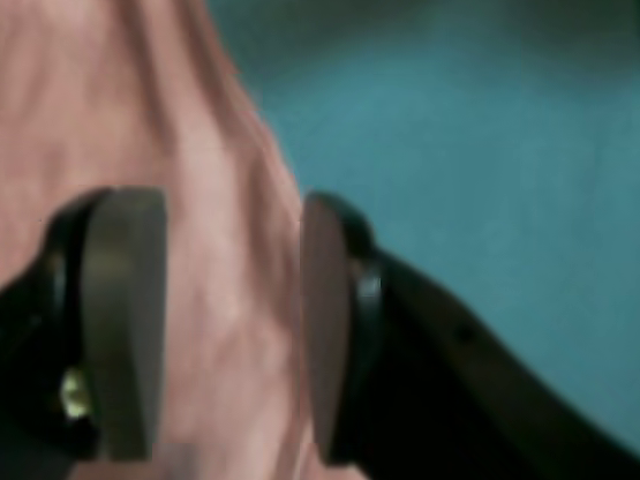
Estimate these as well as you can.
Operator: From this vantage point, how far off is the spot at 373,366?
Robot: 8.5 centimeters.
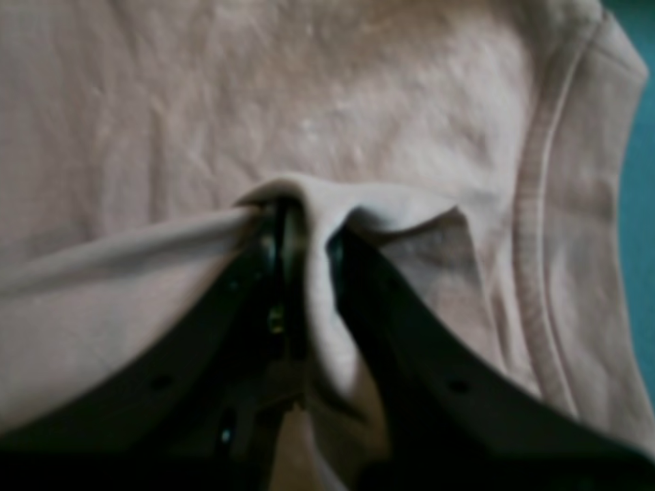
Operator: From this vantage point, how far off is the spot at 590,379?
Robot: 12.5 centimeters.
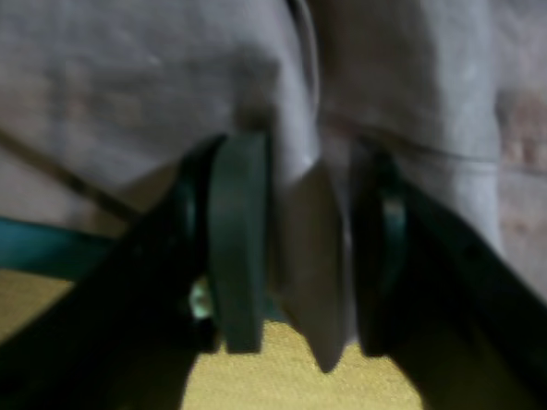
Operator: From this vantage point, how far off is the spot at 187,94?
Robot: 11.9 centimeters.
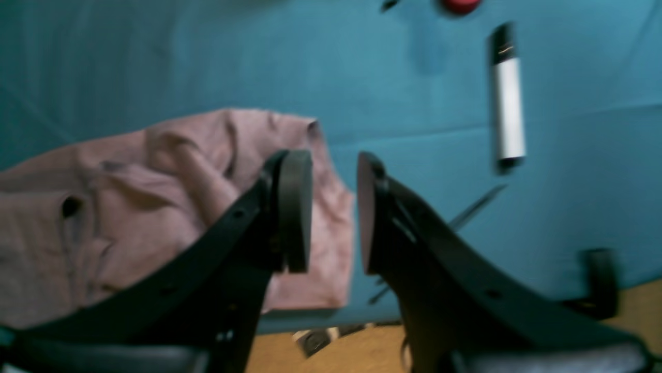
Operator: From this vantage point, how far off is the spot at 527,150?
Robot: 28.1 centimeters.
